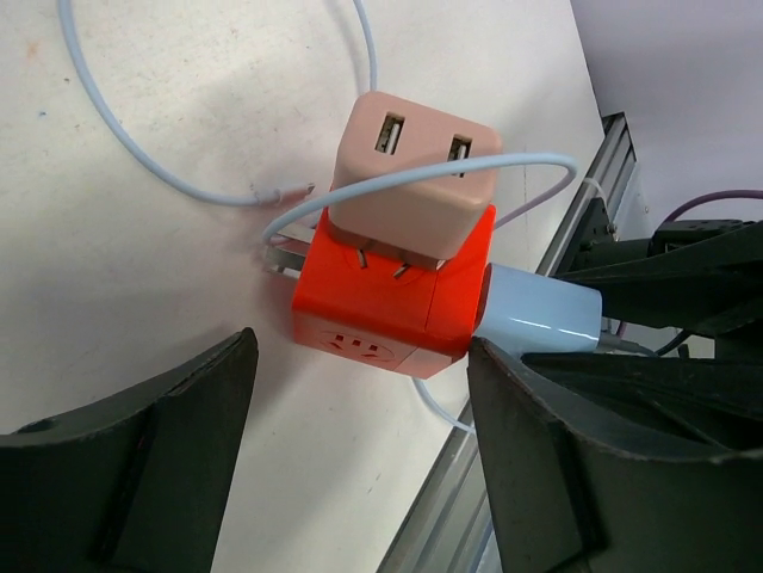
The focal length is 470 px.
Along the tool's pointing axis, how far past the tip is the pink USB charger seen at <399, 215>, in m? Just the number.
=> 0.017
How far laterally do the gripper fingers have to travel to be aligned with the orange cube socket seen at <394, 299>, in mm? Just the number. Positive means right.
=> 10
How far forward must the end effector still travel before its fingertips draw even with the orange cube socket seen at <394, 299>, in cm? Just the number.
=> 1.2
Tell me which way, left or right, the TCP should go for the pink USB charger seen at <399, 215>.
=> right
